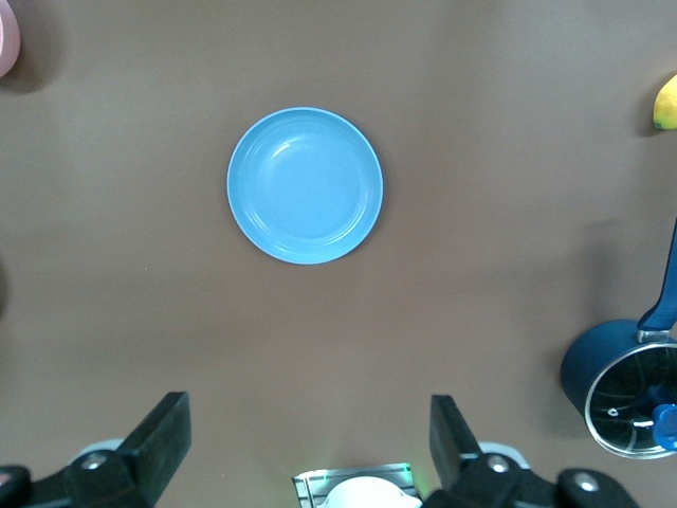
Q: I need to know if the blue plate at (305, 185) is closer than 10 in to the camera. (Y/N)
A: N.
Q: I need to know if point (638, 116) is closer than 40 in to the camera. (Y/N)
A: Y.
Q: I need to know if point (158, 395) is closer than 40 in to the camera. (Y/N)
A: Y.
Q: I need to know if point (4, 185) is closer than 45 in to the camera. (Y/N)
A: Y.
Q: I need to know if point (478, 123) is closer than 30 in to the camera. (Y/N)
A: Y.
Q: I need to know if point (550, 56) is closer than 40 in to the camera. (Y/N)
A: Y.
